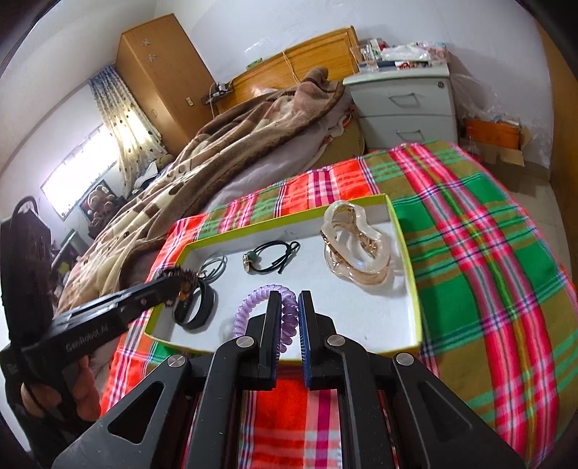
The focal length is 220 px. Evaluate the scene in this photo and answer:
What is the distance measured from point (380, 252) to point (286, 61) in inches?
56.73

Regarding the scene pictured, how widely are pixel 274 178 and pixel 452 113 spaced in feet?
2.092

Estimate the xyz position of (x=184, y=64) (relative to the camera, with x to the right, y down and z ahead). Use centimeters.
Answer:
(-94.6, -163.8, 138.4)

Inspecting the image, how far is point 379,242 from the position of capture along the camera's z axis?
0.161 meters

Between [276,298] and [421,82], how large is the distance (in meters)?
0.785

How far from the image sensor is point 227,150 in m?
0.606

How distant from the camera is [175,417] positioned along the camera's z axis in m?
0.041

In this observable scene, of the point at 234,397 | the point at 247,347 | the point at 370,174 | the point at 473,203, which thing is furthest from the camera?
the point at 370,174

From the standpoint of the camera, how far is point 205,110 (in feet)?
5.480

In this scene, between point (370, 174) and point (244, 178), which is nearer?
point (370, 174)

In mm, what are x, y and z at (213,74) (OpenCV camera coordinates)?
(-698, -1595, 1575)

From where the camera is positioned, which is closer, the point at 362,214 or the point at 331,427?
the point at 331,427

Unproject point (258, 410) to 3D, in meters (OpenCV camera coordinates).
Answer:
(-0.023, 0.132, 0.137)

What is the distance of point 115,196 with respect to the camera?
1.812 meters

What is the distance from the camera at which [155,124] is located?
185.4cm

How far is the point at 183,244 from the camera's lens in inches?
14.18

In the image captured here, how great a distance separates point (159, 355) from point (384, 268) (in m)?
0.265

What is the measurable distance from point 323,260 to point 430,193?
149 millimetres

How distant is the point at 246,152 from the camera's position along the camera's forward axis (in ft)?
1.956

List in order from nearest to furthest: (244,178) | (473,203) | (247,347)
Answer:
(247,347) → (473,203) → (244,178)

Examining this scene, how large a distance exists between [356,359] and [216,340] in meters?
0.177

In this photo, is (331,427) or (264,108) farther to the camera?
(264,108)

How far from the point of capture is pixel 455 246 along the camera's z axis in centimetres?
15.9
